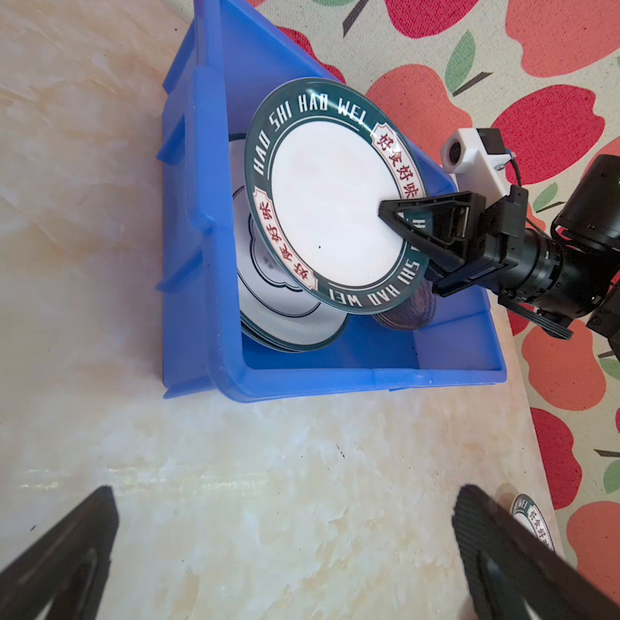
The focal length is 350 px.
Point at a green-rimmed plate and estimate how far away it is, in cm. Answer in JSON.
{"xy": [327, 158], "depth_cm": 28.1}
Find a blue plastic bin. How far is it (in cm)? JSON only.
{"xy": [234, 59], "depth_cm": 25.7}
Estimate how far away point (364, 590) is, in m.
0.290
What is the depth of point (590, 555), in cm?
63.6
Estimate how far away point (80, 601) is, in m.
0.079
